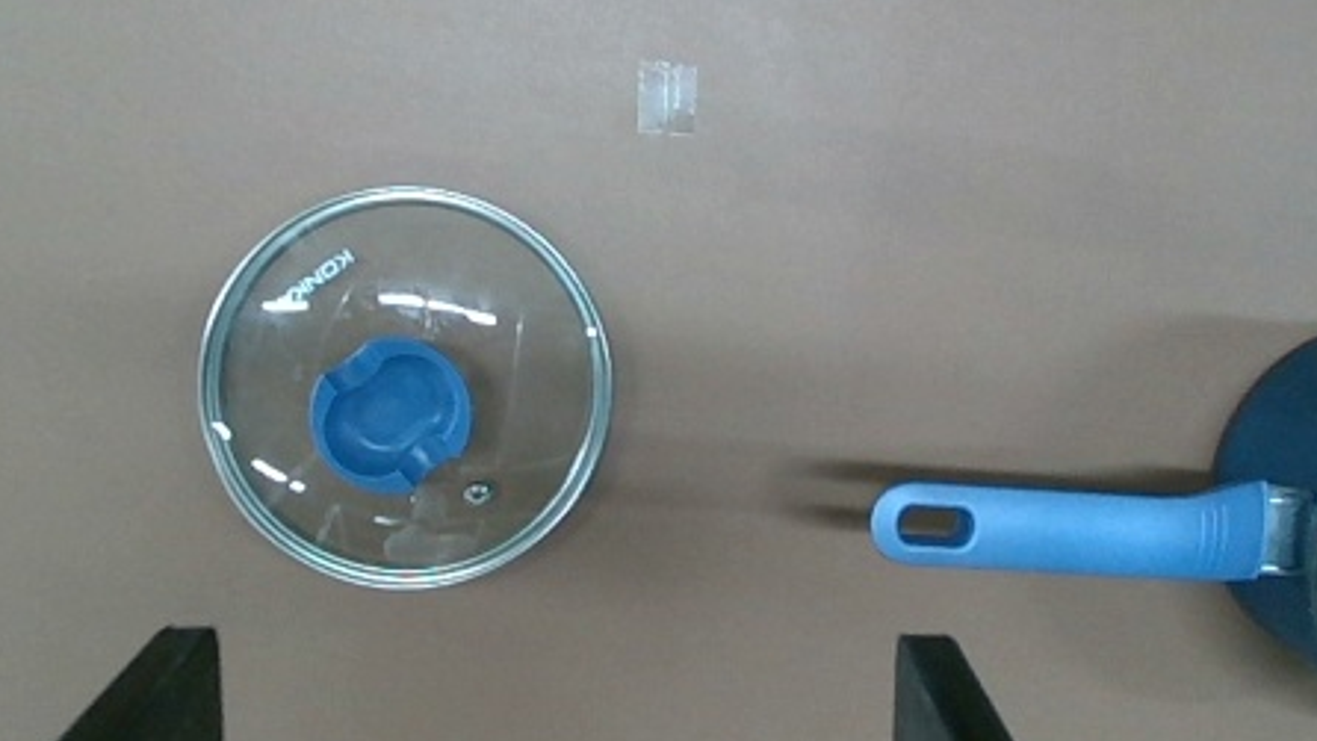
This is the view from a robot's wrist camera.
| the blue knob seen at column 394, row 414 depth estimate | 0.437 metres. |
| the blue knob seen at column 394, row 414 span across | 0.062 metres. |
